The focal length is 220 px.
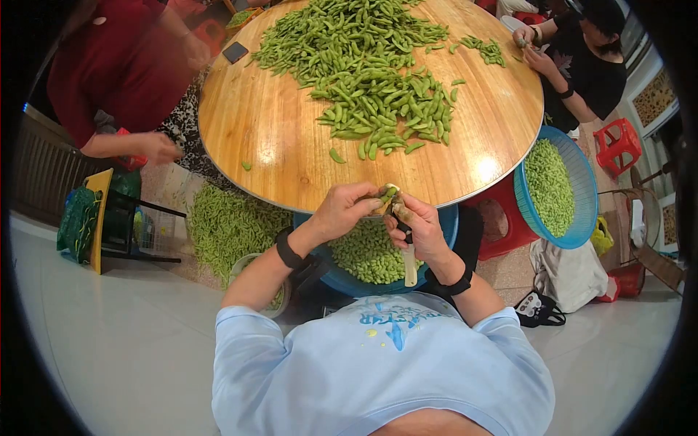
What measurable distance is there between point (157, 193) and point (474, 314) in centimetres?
239.1

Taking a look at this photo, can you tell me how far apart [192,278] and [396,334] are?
5.190ft

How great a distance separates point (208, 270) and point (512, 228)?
1.670 m

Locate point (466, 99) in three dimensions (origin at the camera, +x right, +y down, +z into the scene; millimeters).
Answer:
(267, -261, 429)

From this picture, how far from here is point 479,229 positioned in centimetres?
59.8

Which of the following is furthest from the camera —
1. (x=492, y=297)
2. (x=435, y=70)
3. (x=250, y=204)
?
(x=250, y=204)

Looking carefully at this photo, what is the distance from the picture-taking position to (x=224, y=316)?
0.885ft

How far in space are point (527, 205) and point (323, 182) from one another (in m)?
0.553

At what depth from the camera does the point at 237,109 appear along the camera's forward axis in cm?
51.2

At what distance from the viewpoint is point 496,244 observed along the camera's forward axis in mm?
761

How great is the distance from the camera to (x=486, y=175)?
38.8 cm

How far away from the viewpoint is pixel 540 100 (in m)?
0.402

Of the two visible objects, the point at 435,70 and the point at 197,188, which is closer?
the point at 435,70

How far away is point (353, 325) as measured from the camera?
0.262 metres

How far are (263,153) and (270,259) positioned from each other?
25.8 cm

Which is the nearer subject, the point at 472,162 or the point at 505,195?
the point at 472,162

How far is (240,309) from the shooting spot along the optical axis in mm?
286

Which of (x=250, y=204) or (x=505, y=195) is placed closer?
(x=505, y=195)

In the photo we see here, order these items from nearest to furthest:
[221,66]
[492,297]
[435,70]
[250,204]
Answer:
1. [492,297]
2. [435,70]
3. [221,66]
4. [250,204]

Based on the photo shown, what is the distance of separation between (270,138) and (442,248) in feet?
1.393

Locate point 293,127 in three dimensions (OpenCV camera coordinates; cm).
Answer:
(-13.2, -18.7, 46.8)

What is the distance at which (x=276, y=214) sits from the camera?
3.652 feet

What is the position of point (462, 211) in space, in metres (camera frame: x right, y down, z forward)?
(0.317, 0.004, 0.592)
